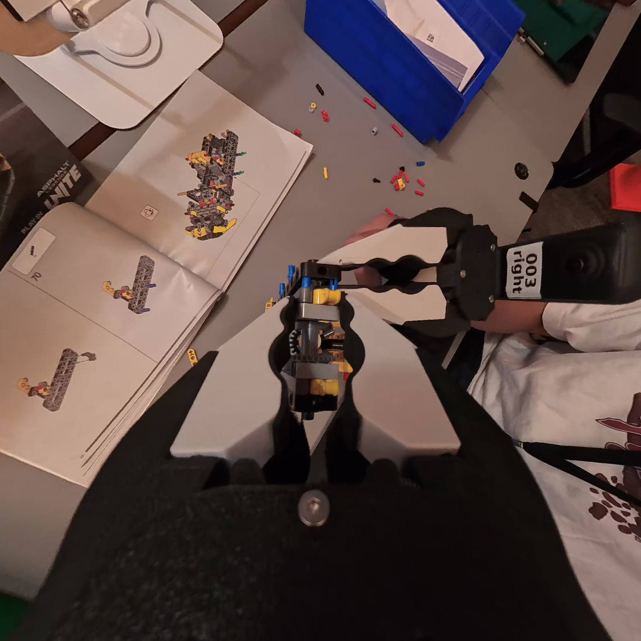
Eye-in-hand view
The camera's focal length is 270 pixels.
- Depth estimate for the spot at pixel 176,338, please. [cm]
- The spot at pixel 176,338 appears at a camera distance of 33.4 cm.
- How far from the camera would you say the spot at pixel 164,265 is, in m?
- The spot at pixel 164,265 has a depth from the camera of 0.329 m.
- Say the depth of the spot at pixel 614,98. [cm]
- In camera coordinates, the spot at pixel 614,98 has a depth of 65.9 cm.
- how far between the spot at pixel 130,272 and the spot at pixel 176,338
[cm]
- Taking depth into account, the spot at pixel 130,272 and the spot at pixel 176,338 are 9.3 cm apart.
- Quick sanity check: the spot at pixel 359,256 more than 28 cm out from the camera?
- nope
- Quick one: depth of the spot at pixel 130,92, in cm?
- From the lens, the spot at pixel 130,92 is about 35.4 cm away.
